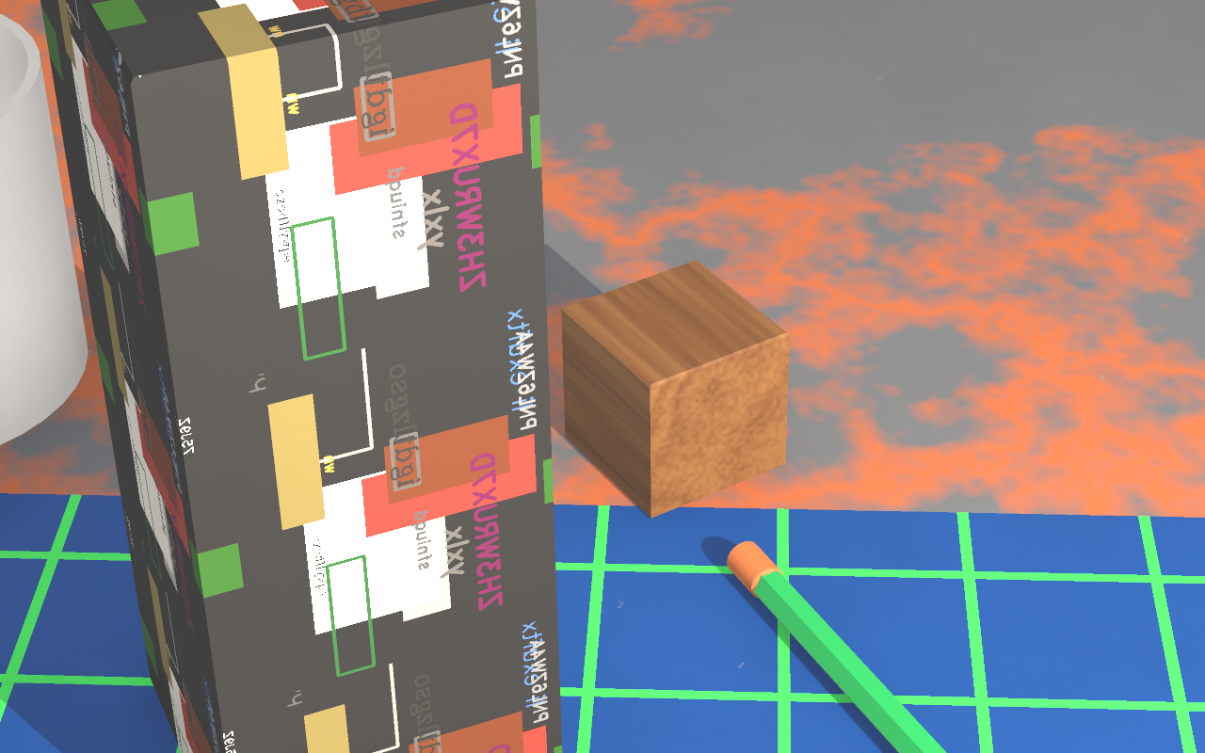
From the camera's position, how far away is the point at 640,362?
1.950 ft

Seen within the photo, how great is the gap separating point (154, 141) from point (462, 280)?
0.213 feet

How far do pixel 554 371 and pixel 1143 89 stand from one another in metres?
0.233

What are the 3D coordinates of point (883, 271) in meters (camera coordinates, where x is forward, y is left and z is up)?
(0.699, -0.078, 0.029)

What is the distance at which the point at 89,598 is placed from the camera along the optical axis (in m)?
0.590

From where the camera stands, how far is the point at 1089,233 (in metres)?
0.713

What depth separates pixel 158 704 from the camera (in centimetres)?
55.9

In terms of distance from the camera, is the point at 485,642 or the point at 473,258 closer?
the point at 473,258

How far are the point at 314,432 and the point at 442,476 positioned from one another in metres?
0.029

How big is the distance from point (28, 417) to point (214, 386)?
0.223m

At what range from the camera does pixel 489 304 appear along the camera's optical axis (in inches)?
17.68

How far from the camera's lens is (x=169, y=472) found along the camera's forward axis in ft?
1.508

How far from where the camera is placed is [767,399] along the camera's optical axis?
61.1 cm

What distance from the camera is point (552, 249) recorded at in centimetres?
71.1

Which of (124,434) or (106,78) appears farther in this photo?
(124,434)

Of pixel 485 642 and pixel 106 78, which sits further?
pixel 485 642

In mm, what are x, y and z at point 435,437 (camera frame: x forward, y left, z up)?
(460, 31, -11)

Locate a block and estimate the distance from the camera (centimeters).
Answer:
(675, 387), 59.1 centimeters
